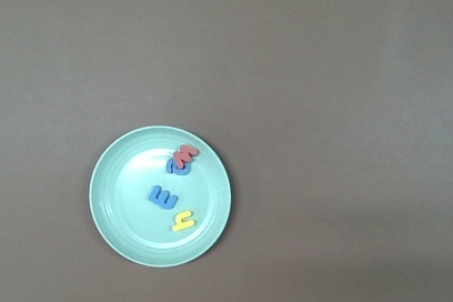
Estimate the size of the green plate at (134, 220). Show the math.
Real size ≈ 20.0 cm
Edge pixels: (160, 126), (160, 267)
Size in pixels = 267 − 126 = 141 px
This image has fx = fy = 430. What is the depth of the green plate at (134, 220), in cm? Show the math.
Distance = focal length × real size / size in pixels = 430 × 20.0 / 141 = 61.0 cm
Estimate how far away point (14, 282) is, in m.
0.650
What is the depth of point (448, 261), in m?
0.637
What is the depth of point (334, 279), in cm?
64.2
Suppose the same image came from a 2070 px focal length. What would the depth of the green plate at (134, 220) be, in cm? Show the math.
Distance = focal length × real size / size in pixels = 2070 × 20.0 / 141 = 293.6 cm
